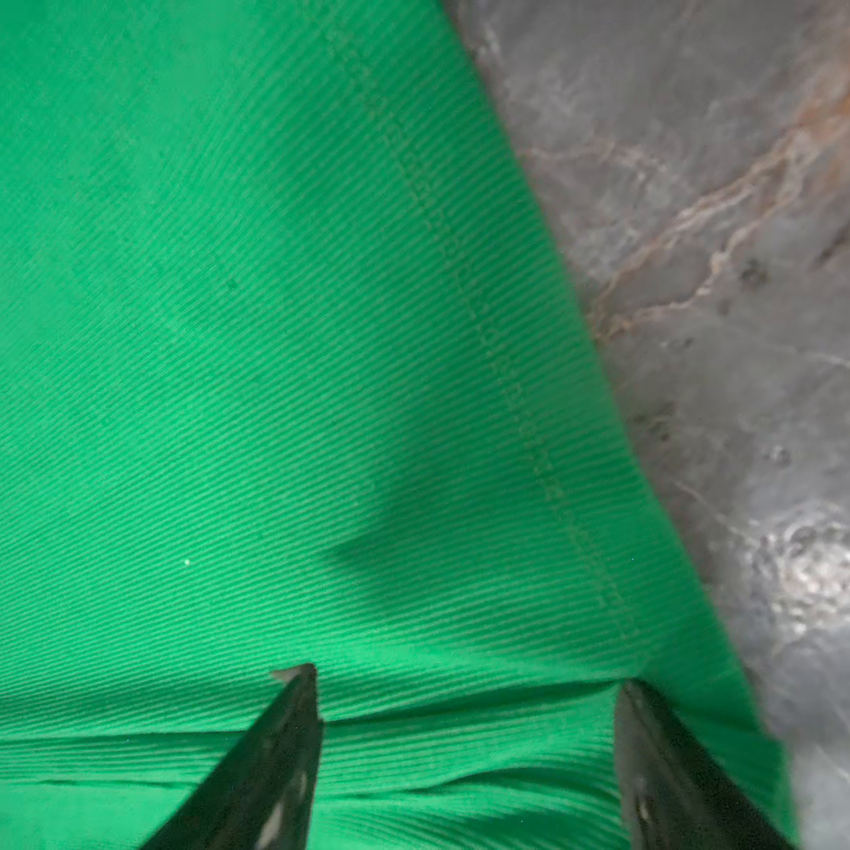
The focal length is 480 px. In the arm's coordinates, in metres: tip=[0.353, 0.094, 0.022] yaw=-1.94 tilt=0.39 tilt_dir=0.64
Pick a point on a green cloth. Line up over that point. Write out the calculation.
Green cloth: pixel (218, 420)
Where the gripper would land: (482, 665)
Gap right in the picture ≈ -0.057 m
Gap up in the picture ≈ 0.048 m
Picture right, in the arm's axes = (cos(yaw), sin(yaw)) = (cos(-1.94), sin(-1.94)) = (-0.361, -0.933)
Picture up, in the arm's axes = (-sin(yaw), cos(yaw)) = (0.933, -0.361)
Move = gap right * picture right + gap up * picture up = -0.057 * (-0.361, -0.933) + 0.048 * (0.933, -0.361) = (0.065, 0.036) m
New position = tip + move = (0.353, 0.094) + (0.065, 0.036) = (0.418, 0.130) m
Length of the move = sqrt(0.065^2 + 0.036^2) = 0.074 m
Lined up already (within 0.02 m)? 0.074 >= 0.02, so no
